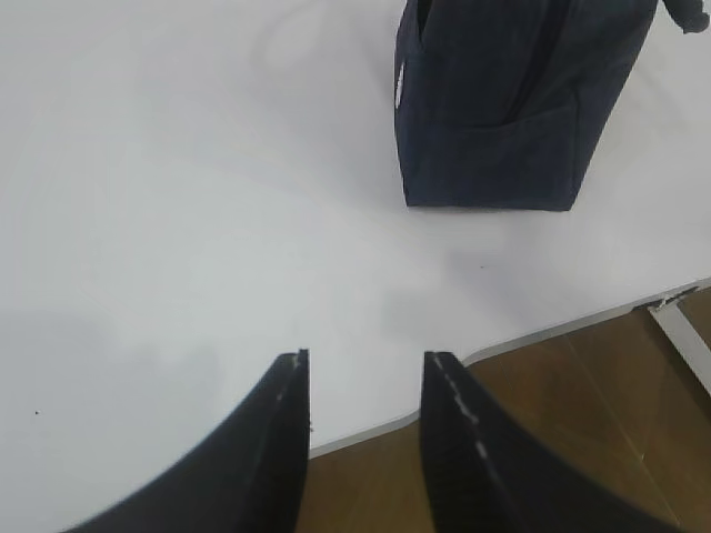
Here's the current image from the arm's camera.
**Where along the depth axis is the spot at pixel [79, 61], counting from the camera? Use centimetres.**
57.2 cm

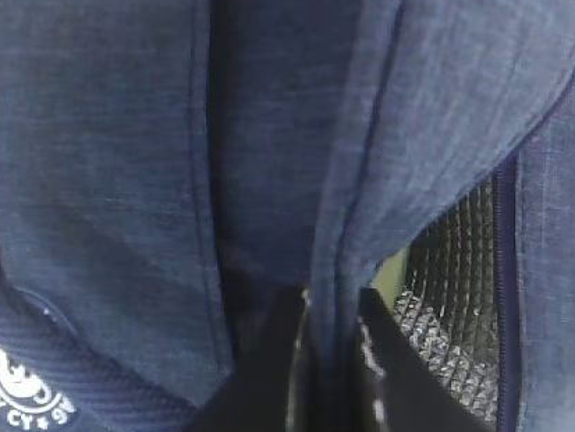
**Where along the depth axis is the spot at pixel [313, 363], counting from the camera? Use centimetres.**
10.4 cm

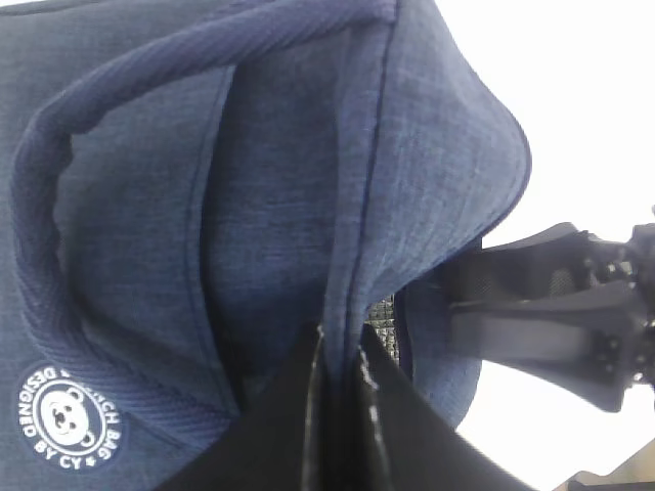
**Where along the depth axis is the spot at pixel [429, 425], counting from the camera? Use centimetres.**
7.6 cm

